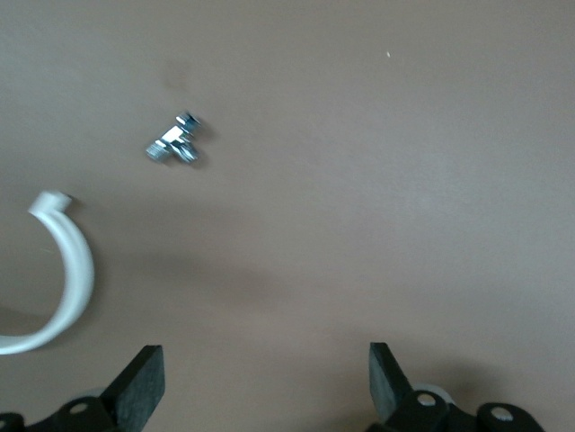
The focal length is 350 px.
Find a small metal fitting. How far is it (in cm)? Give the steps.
Pixel: (174, 143)
Edge pixels: (166, 131), (196, 159)
Apparent size = √((196 − 166)² + (159 − 131)²) = 41 px
True size ≈ 3.9 cm
Distance = focal length × true size / apparent size = 350 × 3.9 / 41 = 33.3 cm
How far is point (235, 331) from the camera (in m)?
0.379
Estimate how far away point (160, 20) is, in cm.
34.2
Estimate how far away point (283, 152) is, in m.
0.363
